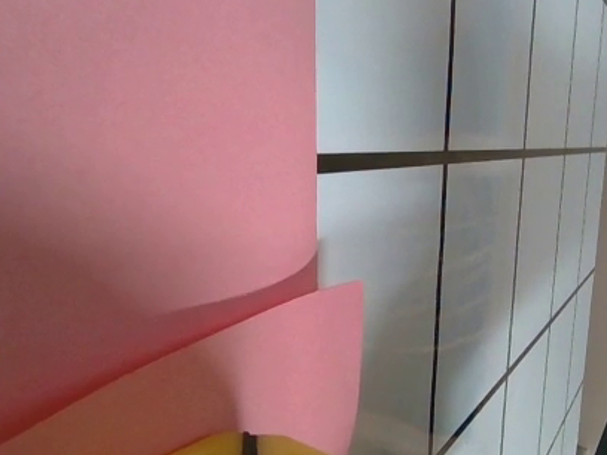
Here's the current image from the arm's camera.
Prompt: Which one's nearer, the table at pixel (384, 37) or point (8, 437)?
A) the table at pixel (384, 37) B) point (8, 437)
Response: B

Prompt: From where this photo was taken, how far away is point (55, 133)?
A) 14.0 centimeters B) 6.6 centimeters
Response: B

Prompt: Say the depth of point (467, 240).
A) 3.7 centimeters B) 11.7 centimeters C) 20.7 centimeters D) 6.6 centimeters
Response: C

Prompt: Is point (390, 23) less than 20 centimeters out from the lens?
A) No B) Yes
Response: B

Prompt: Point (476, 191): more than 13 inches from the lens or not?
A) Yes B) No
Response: B

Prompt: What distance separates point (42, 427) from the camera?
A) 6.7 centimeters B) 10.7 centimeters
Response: A

